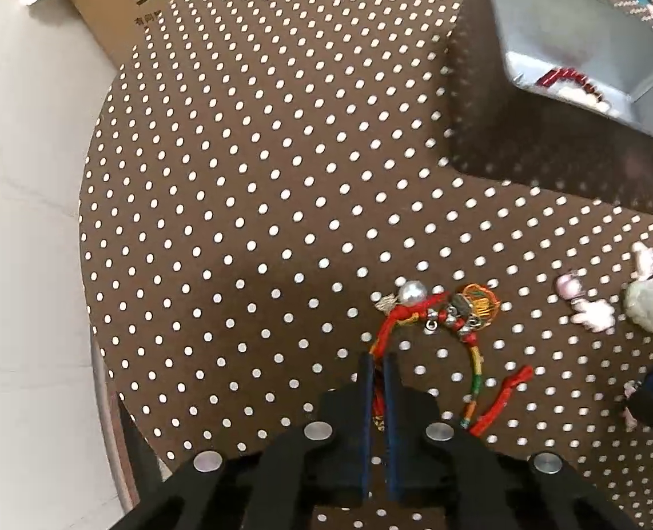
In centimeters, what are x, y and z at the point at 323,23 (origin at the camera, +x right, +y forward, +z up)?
(-0.7, 16.9, 14.0)

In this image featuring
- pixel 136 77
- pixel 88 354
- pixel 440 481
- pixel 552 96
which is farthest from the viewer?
pixel 88 354

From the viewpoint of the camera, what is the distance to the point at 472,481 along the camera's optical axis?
5.4 cm

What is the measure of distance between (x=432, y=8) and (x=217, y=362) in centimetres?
23.0

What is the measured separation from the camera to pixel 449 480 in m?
0.059

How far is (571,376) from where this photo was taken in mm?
123

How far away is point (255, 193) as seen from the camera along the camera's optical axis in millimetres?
149

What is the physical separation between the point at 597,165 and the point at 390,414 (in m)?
0.134

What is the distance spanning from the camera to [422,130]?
0.151 m

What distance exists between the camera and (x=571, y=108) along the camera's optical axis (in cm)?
9.0

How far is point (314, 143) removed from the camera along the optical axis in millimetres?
152

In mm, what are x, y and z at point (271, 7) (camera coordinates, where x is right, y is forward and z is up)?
(-41, 178, 164)

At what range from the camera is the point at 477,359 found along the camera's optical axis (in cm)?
12.9

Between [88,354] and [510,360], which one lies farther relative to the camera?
[88,354]

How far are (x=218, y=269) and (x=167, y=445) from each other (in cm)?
8.2

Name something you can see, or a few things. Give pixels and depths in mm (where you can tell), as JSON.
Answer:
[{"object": "round counter", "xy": [262, 193], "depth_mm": 149}, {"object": "red braided cord bracelet", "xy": [419, 313]}]

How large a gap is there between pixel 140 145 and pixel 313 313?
127 mm

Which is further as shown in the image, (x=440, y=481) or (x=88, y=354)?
(x=88, y=354)
